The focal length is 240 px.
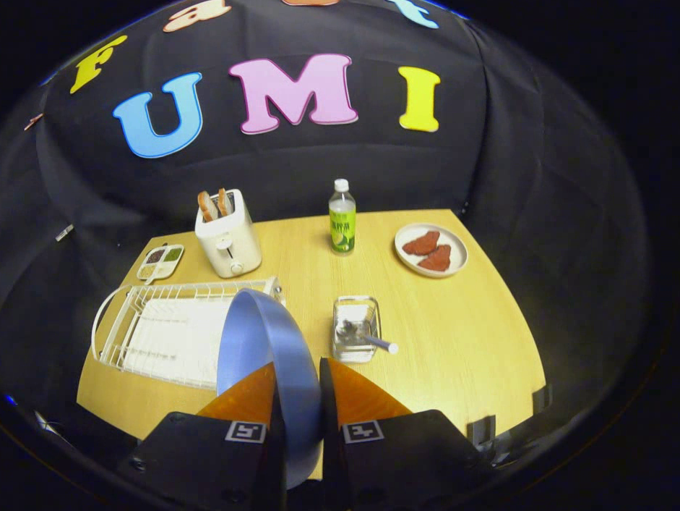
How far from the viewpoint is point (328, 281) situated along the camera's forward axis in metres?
0.543

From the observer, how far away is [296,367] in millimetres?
102

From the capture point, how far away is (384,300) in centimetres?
49.3

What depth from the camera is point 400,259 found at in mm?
591

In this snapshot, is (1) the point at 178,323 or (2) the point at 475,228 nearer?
(1) the point at 178,323

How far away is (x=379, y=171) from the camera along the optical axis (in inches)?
31.11

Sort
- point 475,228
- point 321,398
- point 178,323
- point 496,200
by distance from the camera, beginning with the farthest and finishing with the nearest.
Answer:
1. point 475,228
2. point 496,200
3. point 178,323
4. point 321,398

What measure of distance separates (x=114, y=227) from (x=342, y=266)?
96.1 centimetres

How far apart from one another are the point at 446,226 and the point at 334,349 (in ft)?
1.840

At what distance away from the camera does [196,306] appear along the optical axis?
0.463 meters

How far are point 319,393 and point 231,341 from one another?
6.20 inches

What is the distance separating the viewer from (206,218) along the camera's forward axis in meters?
0.490

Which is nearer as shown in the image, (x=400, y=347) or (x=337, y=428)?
(x=337, y=428)

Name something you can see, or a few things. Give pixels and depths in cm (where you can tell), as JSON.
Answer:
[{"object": "white wire dish rack", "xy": [165, 331]}, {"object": "white toaster", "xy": [227, 242], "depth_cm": 46.9}, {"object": "wooden table", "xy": [461, 336], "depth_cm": 40.8}, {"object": "blue plate", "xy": [267, 336]}, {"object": "small divided tray", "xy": [161, 261], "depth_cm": 57.8}, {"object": "green bottle", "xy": [341, 218], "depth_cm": 52.9}]

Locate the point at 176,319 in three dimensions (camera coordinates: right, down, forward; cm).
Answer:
(-37.1, 16.8, 43.0)

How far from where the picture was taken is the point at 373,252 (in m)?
0.616

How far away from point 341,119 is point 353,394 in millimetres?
769

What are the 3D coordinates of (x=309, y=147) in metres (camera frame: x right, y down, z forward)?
(-0.084, -0.393, 0.672)
